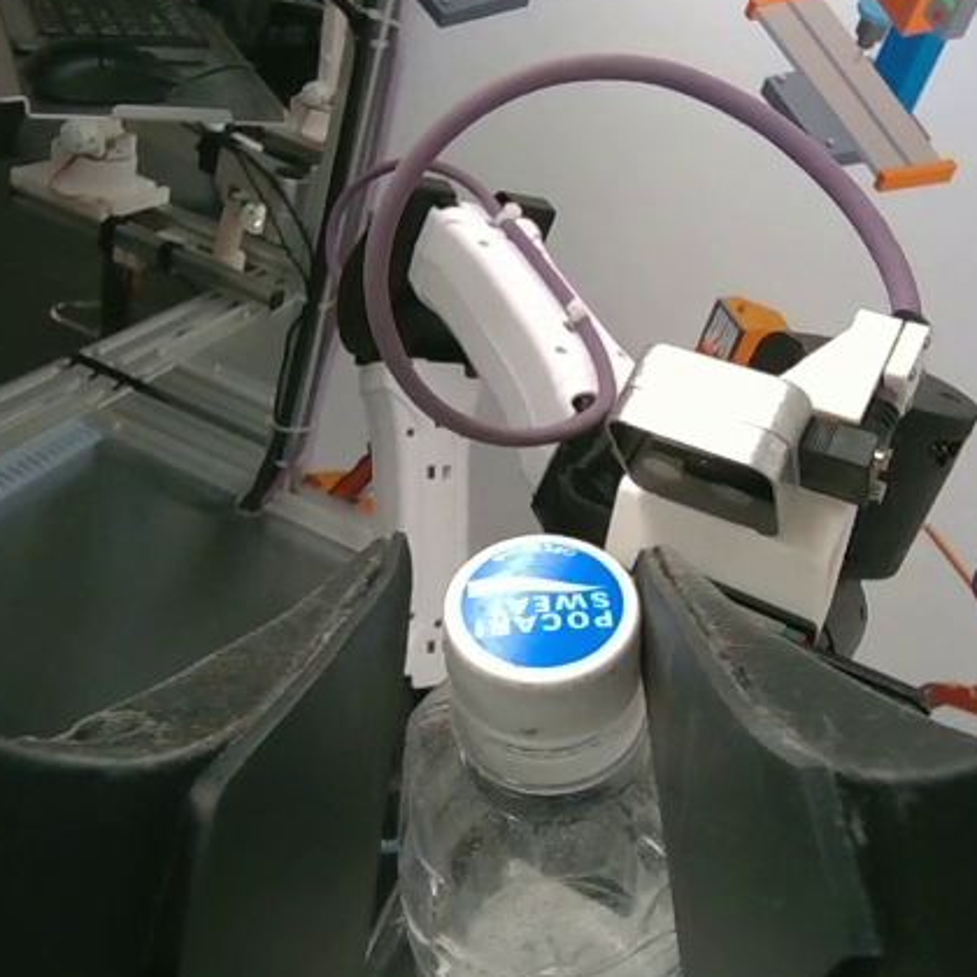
Input: What distance is the blue cap at (540, 605) from the robot's fingertips?
Output: 19 mm.
